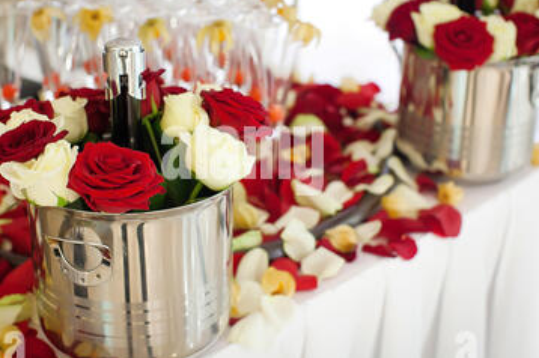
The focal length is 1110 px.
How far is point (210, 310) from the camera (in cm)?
114.6
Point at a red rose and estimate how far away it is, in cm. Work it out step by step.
Position in the image: (115, 178)
Opposite edges: (71, 169), (163, 188)
Size in the image = sqrt((163 - 71)**2 + (188 - 169)**2) = 94 px
True size ~ 8.5 cm
Depth = focal length * true size / size in the image = 1110 * 8.5 / 94 = 100.4 cm
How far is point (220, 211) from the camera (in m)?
1.105
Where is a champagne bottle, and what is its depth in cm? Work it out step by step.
Position in the image: (125, 89)
Opposite edges: (121, 38), (127, 146)
Size in the image = sqrt((127 - 121)**2 + (146 - 38)**2) = 108 px
True size ~ 10.5 cm
Depth = focal length * true size / size in the image = 1110 * 10.5 / 108 = 107.9 cm
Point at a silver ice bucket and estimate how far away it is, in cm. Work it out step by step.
Position in the image: (133, 282)
Opposite edges: (36, 289), (229, 274)
Size in the image = sqrt((229 - 36)**2 + (289 - 274)**2) = 194 px
True size ~ 19.1 cm
Depth = focal length * true size / size in the image = 1110 * 19.1 / 194 = 109.3 cm
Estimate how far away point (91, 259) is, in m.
1.072
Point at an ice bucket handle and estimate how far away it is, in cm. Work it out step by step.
Position in the image: (76, 271)
Opposite edges: (45, 238), (109, 277)
Size in the image = sqrt((109 - 45)**2 + (277 - 238)**2) = 75 px
True size ~ 7.2 cm
Depth = focal length * true size / size in the image = 1110 * 7.2 / 75 = 106.6 cm
